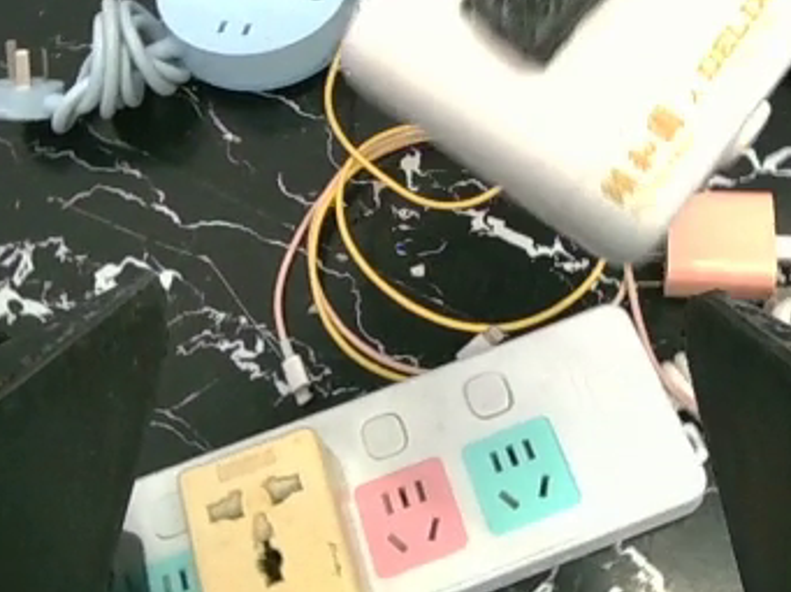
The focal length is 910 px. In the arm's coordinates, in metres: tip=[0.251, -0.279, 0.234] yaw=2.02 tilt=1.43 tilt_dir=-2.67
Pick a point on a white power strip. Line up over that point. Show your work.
White power strip: pixel (560, 421)
Going straight down, the gripper lands at: (512, 550)
Error right in the picture ~ 0.019 m
Error up in the picture ~ 0.044 m
Picture right, in the arm's axes = (cos(yaw), sin(yaw)) = (cos(2.02), sin(2.02)) = (-0.434, 0.901)
Picture up, in the arm's axes = (-sin(yaw), cos(yaw)) = (-0.901, -0.434)
Move = error right * picture right + error up * picture up = 0.019 * (-0.434, 0.901) + 0.044 * (-0.901, -0.434) = (-0.048, -0.002) m
Goal = tip + move = (0.251, -0.279) + (-0.048, -0.002) = (0.203, -0.281) m
Distance to move = sqrt((-0.048)**2 + (-0.002)**2) = 0.048 m
Already lined up (within 0.02 m)? 0.048 >= 0.02, so no
